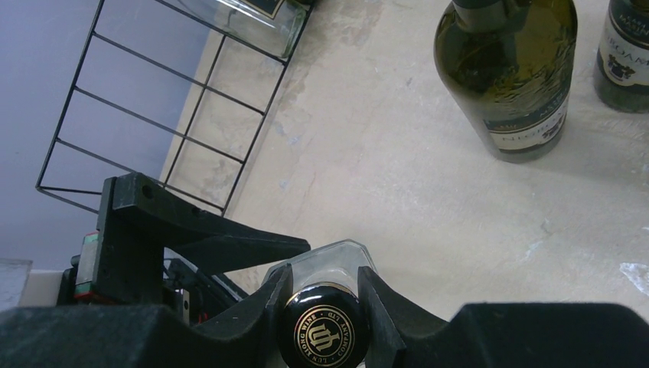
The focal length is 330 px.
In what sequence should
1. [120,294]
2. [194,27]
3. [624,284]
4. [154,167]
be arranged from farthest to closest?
[154,167], [194,27], [624,284], [120,294]

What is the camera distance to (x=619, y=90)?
264 millimetres

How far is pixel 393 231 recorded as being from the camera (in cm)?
40.2

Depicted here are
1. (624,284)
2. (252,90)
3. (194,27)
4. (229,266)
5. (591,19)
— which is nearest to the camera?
(229,266)

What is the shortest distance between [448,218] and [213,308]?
395 mm

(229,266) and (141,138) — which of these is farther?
(141,138)

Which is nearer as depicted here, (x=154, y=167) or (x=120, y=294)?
(x=120, y=294)

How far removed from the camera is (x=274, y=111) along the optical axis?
543 millimetres

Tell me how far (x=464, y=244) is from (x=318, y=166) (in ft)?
0.729

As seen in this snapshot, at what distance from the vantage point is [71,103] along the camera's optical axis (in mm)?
584

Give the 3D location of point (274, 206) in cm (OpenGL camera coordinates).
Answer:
(-8.6, -2.9, -51.5)

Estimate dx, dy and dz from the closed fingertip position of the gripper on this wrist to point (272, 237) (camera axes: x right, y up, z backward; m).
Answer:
(-0.036, 0.004, -0.071)

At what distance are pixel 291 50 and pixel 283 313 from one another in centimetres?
49.9

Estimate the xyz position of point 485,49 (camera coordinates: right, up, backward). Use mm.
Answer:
(78, 70, -166)

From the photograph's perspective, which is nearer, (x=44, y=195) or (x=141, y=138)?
(x=44, y=195)

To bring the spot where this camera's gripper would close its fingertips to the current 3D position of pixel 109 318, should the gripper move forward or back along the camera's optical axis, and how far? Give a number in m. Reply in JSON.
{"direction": "back", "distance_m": 0.113}

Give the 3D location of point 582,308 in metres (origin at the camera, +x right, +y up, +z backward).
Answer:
(0.026, -0.012, -0.034)

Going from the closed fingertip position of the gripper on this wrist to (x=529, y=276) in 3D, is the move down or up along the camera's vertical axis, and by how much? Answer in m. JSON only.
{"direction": "down", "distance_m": 0.050}

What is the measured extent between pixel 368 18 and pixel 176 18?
422 mm

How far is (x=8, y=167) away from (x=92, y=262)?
1.976ft

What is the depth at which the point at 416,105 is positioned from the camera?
1.341 feet

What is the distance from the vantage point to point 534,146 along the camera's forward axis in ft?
0.931

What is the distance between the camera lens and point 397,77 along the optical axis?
1.406 ft

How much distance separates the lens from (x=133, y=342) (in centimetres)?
3.1

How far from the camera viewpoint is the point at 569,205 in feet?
1.015

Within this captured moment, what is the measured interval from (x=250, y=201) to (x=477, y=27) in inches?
17.61

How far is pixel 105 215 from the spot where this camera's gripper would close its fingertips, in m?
0.106
